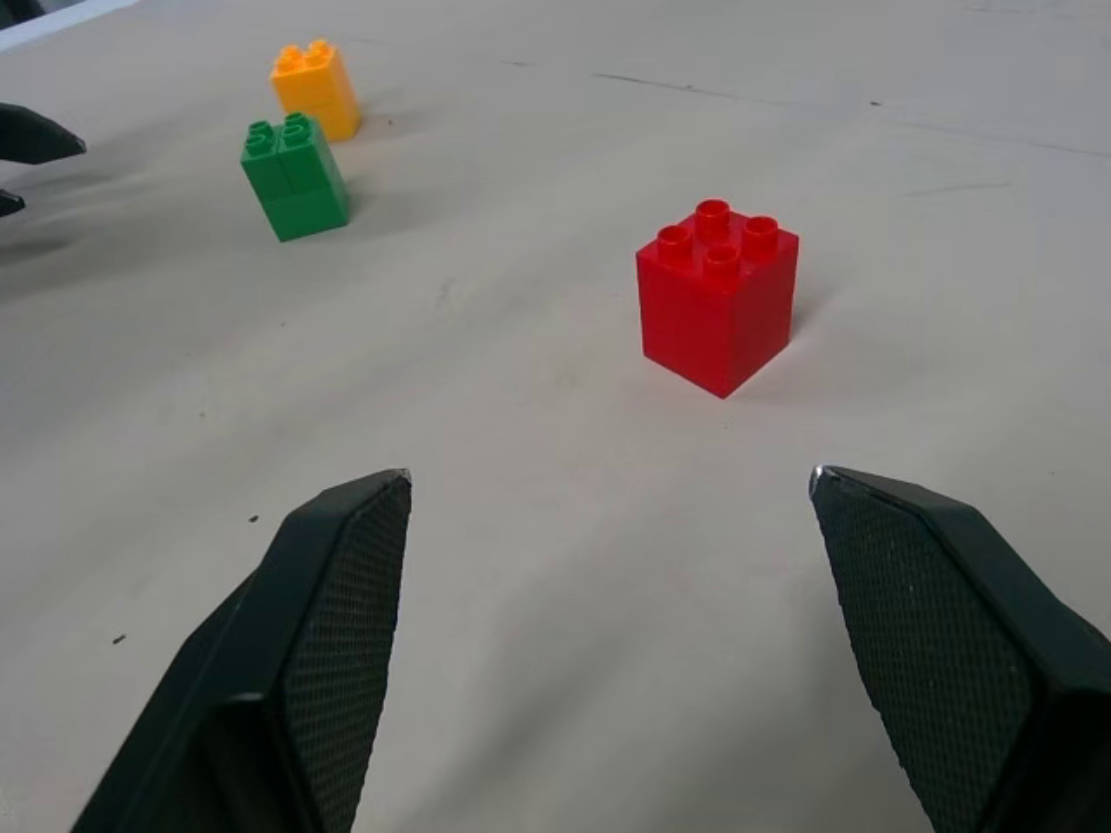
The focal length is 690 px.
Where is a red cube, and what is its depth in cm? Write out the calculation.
Position in the image: (716, 273)
Opposite edges: (704, 387), (723, 201)
Size in the image = √((723 − 704)² + (387 − 201)²) = 187 px
Physical size ≈ 4.9 cm
Distance from the camera = focal length × physical size / size in the image = 690 × 4.9 / 187 = 18.1 cm
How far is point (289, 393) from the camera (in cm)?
22.0
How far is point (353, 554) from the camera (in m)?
0.075
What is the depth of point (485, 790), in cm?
12.4
